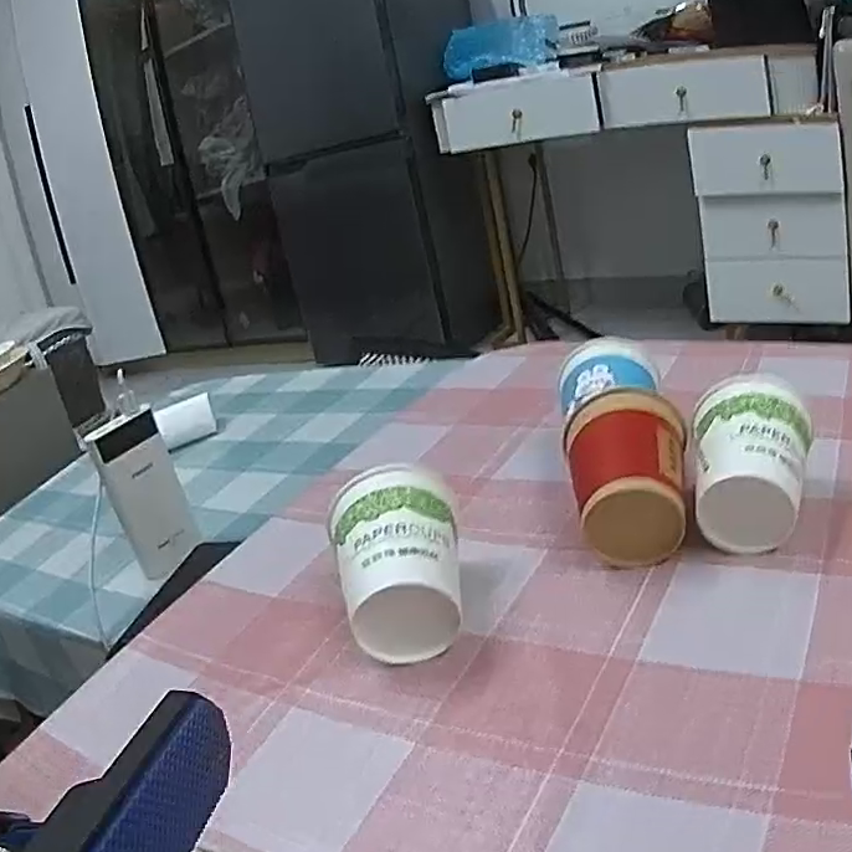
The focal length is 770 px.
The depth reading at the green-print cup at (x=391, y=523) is 36.4 cm.
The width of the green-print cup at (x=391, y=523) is 5.7 cm.
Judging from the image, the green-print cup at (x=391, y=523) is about 10.2 cm long.
